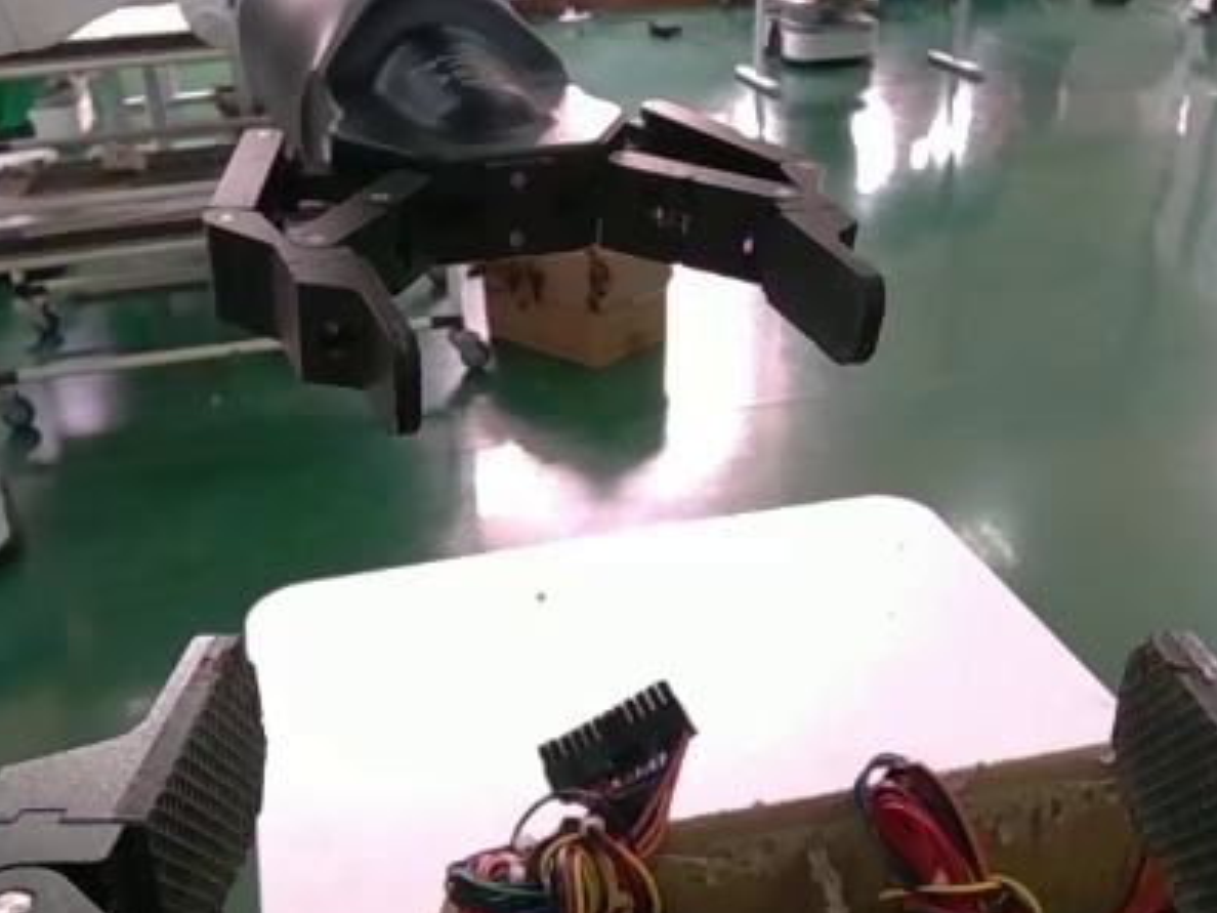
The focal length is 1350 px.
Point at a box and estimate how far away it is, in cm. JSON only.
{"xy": [570, 302], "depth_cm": 303.9}
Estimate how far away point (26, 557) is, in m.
2.494
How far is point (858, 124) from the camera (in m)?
4.932
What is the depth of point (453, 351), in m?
3.233
